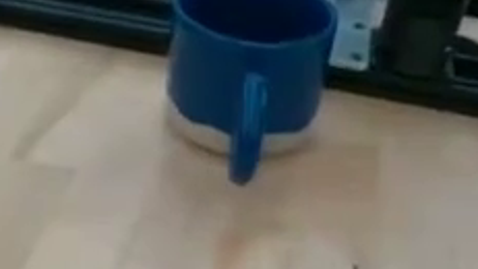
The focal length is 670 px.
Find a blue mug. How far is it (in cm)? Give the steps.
Position in the image: (251, 19)
Opposite edges: (170, 60), (320, 94)
Apparent size = sqrt((320 - 170)^2 + (94 - 60)^2) = 154 px
Actual size ≈ 9.5 cm
Distance = focal length * actual size / apparent size = 670 * 9.5 / 154 = 41.3 cm
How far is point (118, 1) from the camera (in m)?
0.560
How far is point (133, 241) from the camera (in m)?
0.378
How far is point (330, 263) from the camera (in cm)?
38.0
